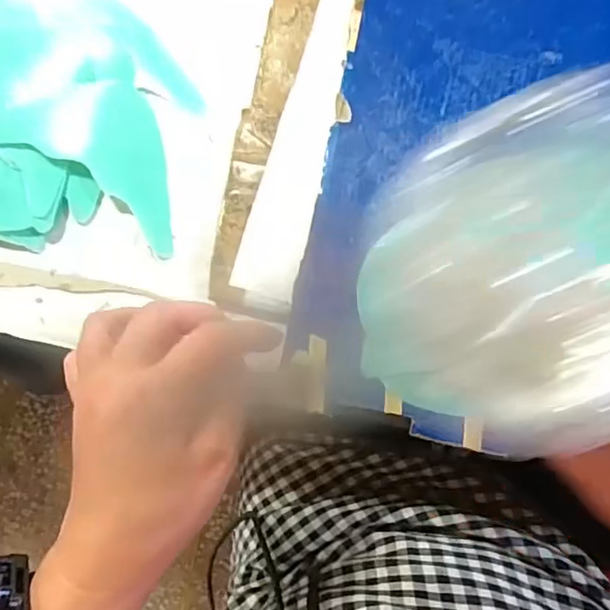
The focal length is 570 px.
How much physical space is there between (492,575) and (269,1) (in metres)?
0.398

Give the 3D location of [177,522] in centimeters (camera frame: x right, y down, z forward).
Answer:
(-5.6, 9.6, 24.2)

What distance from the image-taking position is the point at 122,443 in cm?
24.5

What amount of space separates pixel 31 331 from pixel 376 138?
0.244m

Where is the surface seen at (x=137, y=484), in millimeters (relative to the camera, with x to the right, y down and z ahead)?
(-72, 78, 238)

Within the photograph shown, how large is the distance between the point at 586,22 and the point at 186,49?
0.781 ft

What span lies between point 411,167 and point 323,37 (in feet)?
0.307

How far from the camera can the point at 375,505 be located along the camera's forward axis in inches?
16.67

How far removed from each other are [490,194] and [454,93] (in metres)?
0.063

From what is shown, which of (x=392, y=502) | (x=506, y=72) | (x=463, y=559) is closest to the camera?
(x=506, y=72)

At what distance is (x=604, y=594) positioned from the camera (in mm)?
348

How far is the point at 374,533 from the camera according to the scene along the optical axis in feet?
1.366

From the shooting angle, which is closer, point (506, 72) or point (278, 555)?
point (506, 72)

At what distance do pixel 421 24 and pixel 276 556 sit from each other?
38.3 centimetres

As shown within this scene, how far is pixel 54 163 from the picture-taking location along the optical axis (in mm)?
367

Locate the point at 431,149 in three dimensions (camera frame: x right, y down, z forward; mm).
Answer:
(73, -87, 335)

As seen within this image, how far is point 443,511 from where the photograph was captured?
16.06 inches

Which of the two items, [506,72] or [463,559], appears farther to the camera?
[463,559]

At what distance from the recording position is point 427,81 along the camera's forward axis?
1.118ft

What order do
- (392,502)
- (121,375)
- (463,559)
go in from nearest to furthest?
(121,375) → (463,559) → (392,502)

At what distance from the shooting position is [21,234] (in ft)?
1.212

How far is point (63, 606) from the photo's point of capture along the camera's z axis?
0.234 meters

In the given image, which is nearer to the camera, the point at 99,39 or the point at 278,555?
the point at 99,39
